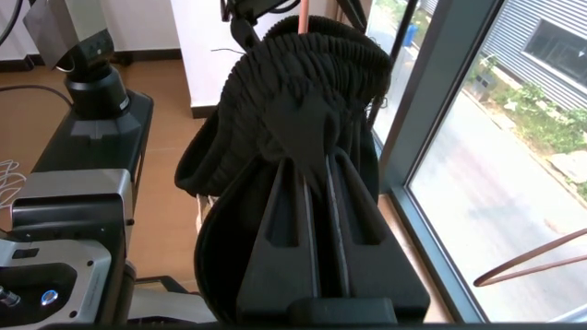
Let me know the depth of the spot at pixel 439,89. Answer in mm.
1210 mm
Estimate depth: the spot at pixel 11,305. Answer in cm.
31.6 cm
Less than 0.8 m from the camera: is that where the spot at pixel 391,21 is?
no
